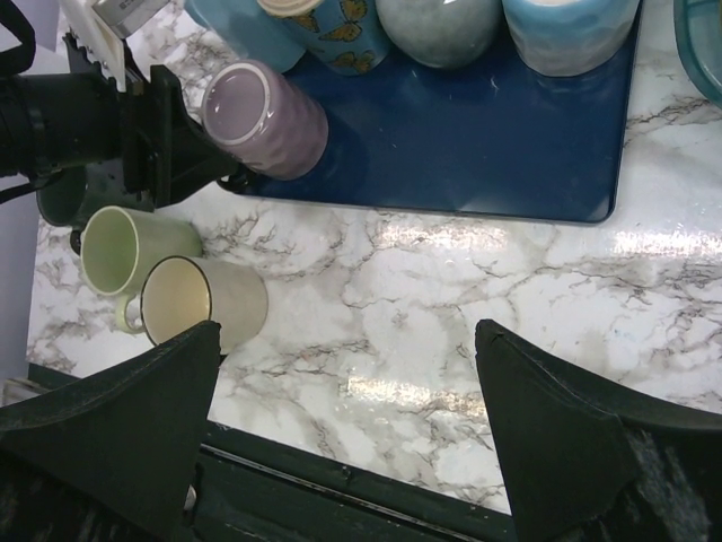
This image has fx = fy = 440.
<question>If this shot were printed on clear film and looked at from the back, would the lilac mug at pixel column 260, row 117 appear on the right or left of the green mug at pixel column 126, row 242?
a. right b. left</question>
<answer>b. left</answer>
<question>Is it accurate to tell a viewer of this photo that the green mug at pixel column 126, row 242 sits on the right side of the lilac mug at pixel column 260, row 117?
a. yes b. no</question>
<answer>b. no</answer>
